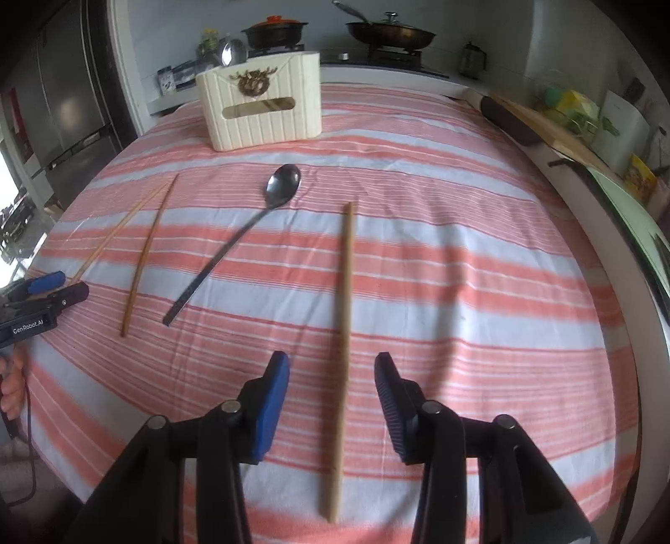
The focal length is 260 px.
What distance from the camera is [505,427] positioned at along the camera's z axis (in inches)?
2.40

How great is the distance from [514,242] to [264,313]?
22.8 centimetres

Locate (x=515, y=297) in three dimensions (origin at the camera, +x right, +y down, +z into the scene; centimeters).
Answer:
(14.5, 0.7, 16.4)

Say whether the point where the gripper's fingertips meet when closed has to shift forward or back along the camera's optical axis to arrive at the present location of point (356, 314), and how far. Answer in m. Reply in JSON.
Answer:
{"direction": "forward", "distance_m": 0.032}

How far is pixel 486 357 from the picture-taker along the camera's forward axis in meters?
0.140

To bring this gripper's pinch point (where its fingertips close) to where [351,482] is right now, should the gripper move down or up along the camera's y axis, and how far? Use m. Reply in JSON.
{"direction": "down", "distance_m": 0.062}

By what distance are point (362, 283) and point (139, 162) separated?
0.454 m

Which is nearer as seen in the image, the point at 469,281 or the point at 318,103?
the point at 469,281

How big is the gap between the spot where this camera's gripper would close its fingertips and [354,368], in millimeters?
20

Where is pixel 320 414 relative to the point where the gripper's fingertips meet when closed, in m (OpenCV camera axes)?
(-0.007, 0.031, -0.002)

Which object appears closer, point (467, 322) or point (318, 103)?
point (467, 322)

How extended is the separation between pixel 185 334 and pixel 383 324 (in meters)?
0.132

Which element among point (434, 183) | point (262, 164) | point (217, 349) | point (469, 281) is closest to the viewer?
point (217, 349)

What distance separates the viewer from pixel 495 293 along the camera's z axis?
0.545 feet

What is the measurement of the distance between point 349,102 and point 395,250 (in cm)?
40.9

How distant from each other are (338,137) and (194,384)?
32.5cm

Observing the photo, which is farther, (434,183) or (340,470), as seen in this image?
(434,183)

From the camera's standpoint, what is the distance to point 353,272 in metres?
0.180

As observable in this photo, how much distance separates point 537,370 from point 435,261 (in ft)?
0.377

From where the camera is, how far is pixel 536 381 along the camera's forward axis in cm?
12.6

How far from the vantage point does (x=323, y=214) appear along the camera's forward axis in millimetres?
215

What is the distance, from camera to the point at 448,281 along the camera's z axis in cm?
17.2

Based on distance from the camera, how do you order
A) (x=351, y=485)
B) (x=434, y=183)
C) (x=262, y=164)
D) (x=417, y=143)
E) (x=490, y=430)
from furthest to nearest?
1. (x=417, y=143)
2. (x=262, y=164)
3. (x=434, y=183)
4. (x=351, y=485)
5. (x=490, y=430)

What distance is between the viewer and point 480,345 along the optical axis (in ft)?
0.474

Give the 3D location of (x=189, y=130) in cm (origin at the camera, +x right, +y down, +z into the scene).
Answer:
(-27.6, -31.0, 37.6)

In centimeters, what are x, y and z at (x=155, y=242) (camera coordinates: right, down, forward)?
(-17.0, -4.5, 20.5)

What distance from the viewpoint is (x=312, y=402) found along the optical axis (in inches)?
5.14
